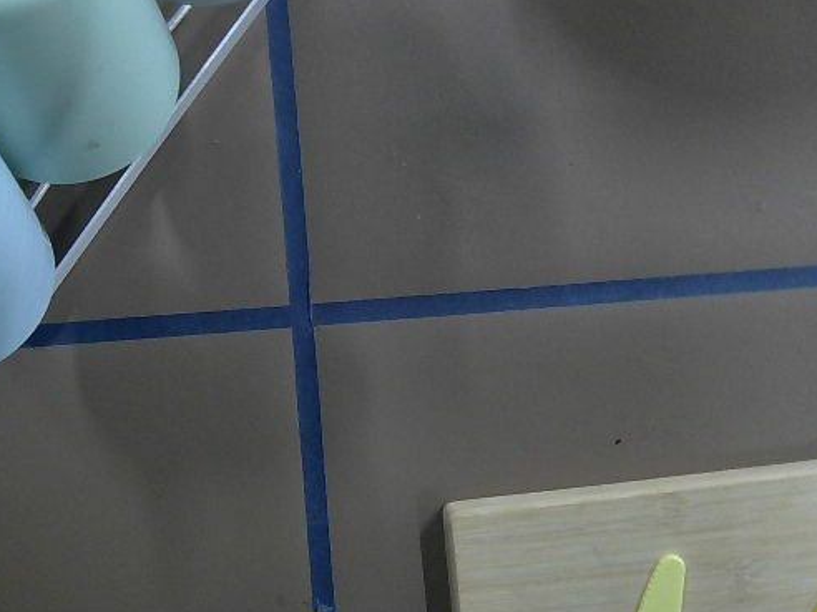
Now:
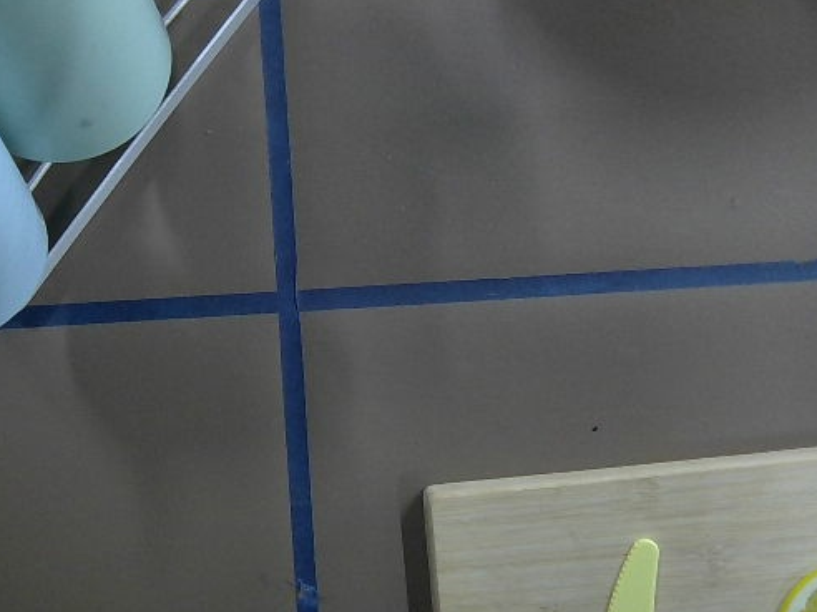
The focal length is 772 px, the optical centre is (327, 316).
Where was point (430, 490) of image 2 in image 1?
[450, 507]
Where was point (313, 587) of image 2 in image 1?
[330, 608]
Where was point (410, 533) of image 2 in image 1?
[430, 551]
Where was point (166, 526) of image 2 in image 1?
[180, 548]
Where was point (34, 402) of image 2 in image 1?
[41, 423]
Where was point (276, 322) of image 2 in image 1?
[290, 337]
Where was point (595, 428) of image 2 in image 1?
[618, 441]
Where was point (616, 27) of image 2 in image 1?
[637, 26]
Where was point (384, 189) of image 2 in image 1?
[398, 198]
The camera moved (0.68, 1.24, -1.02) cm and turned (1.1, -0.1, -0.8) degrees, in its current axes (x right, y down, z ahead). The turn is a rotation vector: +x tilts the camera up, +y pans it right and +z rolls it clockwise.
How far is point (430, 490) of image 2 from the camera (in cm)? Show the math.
In image 1: (450, 507)
Lens distortion: small
Corrected for the turn = (450, 507) rotated by (-1.1, 0.1, 0.8) degrees = (449, 525)
Shift in y = 525 − 490 = 35 px
Pixels from centre = 525 − 316 = 209 px
Depth = (focal length × move down − pixels from centre × move ahead) / shift = (772 × 1.24 − 209 × (-1.02)) / 35 = (957.28 − (-213.18)) / 35 = 1170.46 / 35 = 33.4 cm
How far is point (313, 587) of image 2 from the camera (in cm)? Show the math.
In image 1: (330, 608)
Lens distortion: small
Corrected for the turn = (330, 608) rotated by (-1.1, 0.1, 0.8) degrees = (327, 625)
Shift in y = 625 − 587 = 38 px
Pixels from centre = 625 − 316 = 309 px
Depth = (focal length × move down − pixels from centre × move ahead) / shift = (772 × 1.24 − 309 × (-1.02)) / 38 = (957.28 − (-315.18)) / 38 = 1272.46 / 38 = 33.5 cm
